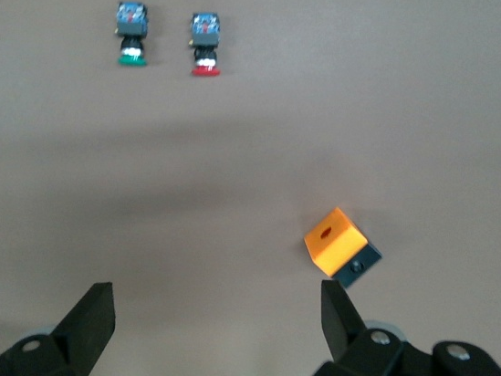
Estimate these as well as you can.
Q: Sliding the green-capped button at (131, 34) straight sideways out of the frame, which way is the longer trip, right or left?
A: right
Q: Bucketing x into two bins where bin 0 is the left half, which does the green-capped button at (131, 34) fall in, column 1 or column 0?
A: column 0
Q: When packing items in order from the camera's right side to its left side, would the gripper be packed after the orange block at (341, 247)?
A: yes
